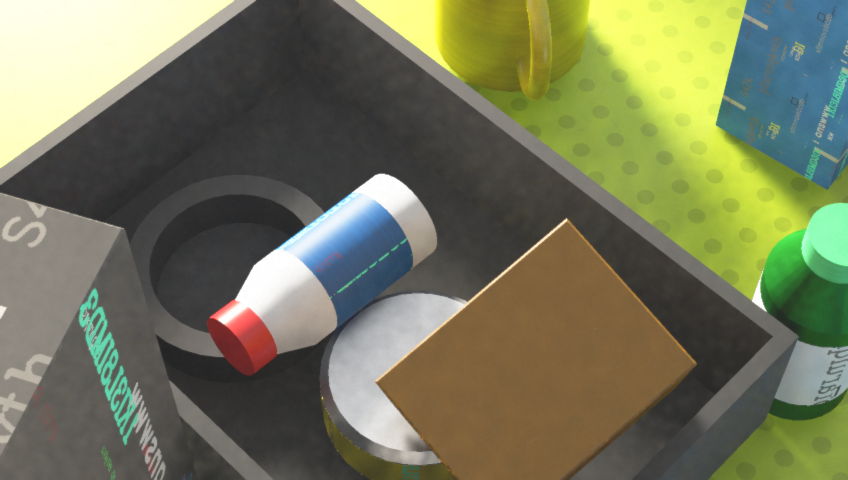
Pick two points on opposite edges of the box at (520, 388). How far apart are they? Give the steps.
Real span ≈ 9.3 cm
Edge pixels: (438, 458), (633, 293)
Apparent span = √((633 − 438)² + (458 − 293)²) = 255 px
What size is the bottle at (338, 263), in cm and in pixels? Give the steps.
Real span ≈ 10.7 cm
Edge pixels: (222, 352), (419, 202)
Apparent span = √((419 − 222)² + (352 − 202)²) = 248 px
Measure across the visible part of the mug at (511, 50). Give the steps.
Real span ≈ 7.4 cm
Edge pixels: (438, 50), (582, 50)
Apparent span = 582 − 438 = 144 px
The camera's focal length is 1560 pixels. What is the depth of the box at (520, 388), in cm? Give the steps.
Distance = focal length × real span ÷ apparent span = 1560 × 9.3 ÷ 255 = 56.9 cm
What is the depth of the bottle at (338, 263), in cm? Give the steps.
Distance = focal length × real span ÷ apparent span = 1560 × 10.7 ÷ 248 = 67.3 cm
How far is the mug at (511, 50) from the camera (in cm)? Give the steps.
Distance = focal length × real span ÷ apparent span = 1560 × 7.4 ÷ 144 = 80.2 cm
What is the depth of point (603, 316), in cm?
57.0
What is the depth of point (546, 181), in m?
0.69
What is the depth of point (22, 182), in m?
0.69
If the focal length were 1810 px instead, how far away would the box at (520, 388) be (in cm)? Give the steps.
Distance = focal length × real span ÷ apparent span = 1810 × 9.3 ÷ 255 = 66.0 cm
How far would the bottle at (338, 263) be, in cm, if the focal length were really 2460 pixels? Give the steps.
Distance = focal length × real span ÷ apparent span = 2460 × 10.7 ÷ 248 = 106.1 cm
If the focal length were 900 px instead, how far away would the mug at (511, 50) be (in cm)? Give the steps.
Distance = focal length × real span ÷ apparent span = 900 × 7.4 ÷ 144 = 46.2 cm
